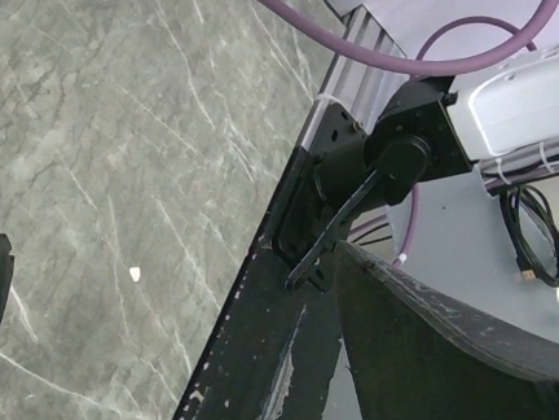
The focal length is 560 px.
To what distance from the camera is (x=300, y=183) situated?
0.508m

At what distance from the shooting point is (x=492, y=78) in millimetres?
407

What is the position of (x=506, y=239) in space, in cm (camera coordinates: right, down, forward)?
(29.7, 3.7, 79.6)

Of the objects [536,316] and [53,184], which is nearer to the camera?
[53,184]

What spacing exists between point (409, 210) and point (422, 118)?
22.7 cm

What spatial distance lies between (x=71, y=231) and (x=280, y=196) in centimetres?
20.2

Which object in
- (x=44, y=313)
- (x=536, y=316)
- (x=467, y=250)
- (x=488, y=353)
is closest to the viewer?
(x=488, y=353)

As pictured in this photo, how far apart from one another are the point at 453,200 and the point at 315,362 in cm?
34.5

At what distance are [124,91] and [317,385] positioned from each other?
273 millimetres

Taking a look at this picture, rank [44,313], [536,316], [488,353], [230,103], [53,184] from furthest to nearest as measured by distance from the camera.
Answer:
[536,316] > [230,103] > [53,184] > [44,313] > [488,353]

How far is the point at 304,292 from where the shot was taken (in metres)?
0.477

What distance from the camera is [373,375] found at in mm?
123

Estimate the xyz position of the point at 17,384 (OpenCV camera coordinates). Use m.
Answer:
(-0.145, 0.097, 0.294)

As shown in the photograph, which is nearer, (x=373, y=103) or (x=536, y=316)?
(x=373, y=103)

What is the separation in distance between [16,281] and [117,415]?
10.1 cm

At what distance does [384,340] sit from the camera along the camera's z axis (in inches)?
4.56

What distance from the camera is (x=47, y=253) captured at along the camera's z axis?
0.327m

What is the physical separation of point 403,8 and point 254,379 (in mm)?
501

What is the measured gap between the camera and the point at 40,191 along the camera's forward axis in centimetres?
33.4

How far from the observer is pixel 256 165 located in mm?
486

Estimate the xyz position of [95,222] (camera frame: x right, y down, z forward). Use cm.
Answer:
(-12.2, 0.8, 35.7)

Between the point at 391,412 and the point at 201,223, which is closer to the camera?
the point at 391,412

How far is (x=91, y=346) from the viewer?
332mm
